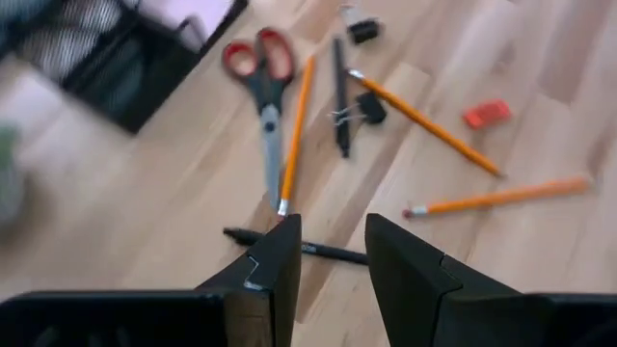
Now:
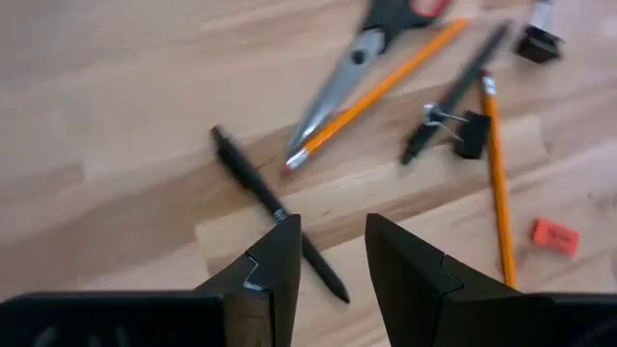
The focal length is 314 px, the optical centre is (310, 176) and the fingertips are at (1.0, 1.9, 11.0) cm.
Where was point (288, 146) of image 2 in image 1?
[272, 205]
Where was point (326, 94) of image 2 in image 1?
[269, 161]
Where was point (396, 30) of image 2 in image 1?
[278, 96]
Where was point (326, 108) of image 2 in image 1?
[276, 167]
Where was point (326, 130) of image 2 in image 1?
[286, 179]
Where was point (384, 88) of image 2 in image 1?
[298, 129]
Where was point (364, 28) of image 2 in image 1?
[260, 110]
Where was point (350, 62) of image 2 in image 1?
[267, 132]
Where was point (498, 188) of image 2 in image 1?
[420, 119]
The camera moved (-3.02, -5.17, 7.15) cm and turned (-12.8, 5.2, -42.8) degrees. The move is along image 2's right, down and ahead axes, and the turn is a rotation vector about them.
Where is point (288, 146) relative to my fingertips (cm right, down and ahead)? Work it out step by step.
In image 1: (272, 205)
Lens distortion: small
Corrected for the turn = (272, 205) rotated by (12.8, -5.2, 42.8) degrees = (260, 96)
Disparity in y = 96 - 146 = -50 px
Pixels from centre = 96 - 176 = -80 px
Depth = (focal length · move down - pixels from centre · move ahead) / disparity = (314 · (-5.17) - (-80) · 7.15) / (-50) = (-1623.38 - (-572)) / (-50) = -1051.38 / (-50) = 21.0 cm
Right of the camera = (x - centre x) · depth / focal length = (288 - 310) · 21.0 / 314 = -1.5 cm
Down from the camera = (y - centre y) · depth / focal length = (146 - 176) · 21.0 / 314 = -2.0 cm
From the fingertips = (right, down, depth) - fingertips = (-1.5, -2.0, 21.0) - (1.0, 1.9, 11.0) = (-2.5, -3.9, 10.0) cm
Would the fingertips close on that exact spot? no
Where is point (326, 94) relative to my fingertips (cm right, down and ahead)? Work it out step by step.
In image 1: (269, 161)
Lens distortion: small
Corrected for the turn = (269, 161) rotated by (12.8, -5.2, 42.8) degrees = (288, 58)
Disparity in x = 288 - 326 = -38 px
Pixels from centre = 288 - 310 = -22 px
Depth = (focal length · move right - pixels from centre · move ahead) / disparity = (314 · (-3.02) - (-22) · 7.15) / (-38) = (-948.28 - (-157.3)) / (-38) = -790.98 / (-38) = 20.8 cm
Right of the camera = (x - centre x) · depth / focal length = (326 - 310) · 20.8 / 314 = 1.1 cm
Down from the camera = (y - centre y) · depth / focal length = (94 - 176) · 20.8 / 314 = -5.4 cm
From the fingertips = (right, down, depth) - fingertips = (1.1, -5.4, 20.8) - (1.0, 1.9, 11.0) = (0.1, -7.3, 9.8) cm
Would the fingertips close on that exact spot? no
